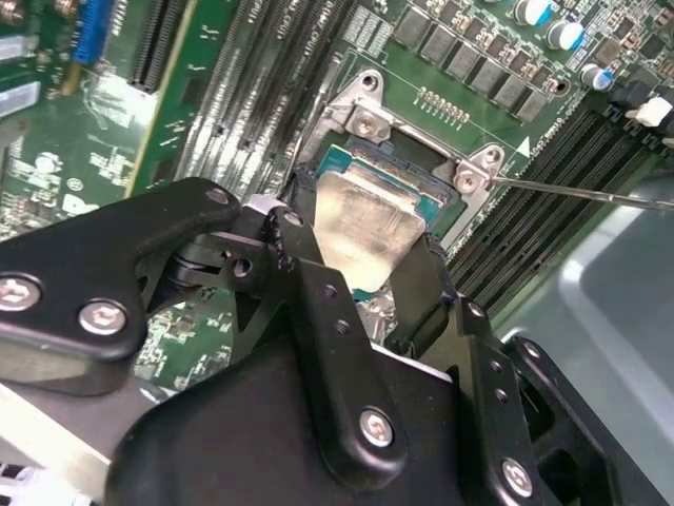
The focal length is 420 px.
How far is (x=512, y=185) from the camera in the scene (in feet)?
0.539

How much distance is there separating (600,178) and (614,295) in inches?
1.87

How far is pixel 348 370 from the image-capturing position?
0.228ft

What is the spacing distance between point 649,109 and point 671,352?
8.2 cm

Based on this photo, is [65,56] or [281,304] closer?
[281,304]

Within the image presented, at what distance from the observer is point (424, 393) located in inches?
3.32

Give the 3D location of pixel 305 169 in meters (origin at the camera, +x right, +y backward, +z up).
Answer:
(-0.010, -0.141, 0.028)

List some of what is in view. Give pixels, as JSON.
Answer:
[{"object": "thin steel lever rod", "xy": [569, 192]}]

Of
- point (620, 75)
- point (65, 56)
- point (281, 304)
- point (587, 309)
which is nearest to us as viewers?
point (281, 304)

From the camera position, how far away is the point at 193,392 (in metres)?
0.062

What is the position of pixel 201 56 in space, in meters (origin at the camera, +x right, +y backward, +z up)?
(-0.040, -0.124, 0.058)

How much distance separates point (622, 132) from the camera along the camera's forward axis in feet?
0.508

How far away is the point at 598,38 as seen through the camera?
140 mm

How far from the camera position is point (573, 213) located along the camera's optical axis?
0.577ft

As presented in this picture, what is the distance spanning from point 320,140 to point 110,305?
0.108 meters

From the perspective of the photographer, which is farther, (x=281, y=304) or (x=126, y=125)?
(x=126, y=125)

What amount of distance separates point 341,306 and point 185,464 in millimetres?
42

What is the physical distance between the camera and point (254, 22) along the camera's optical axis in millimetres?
132
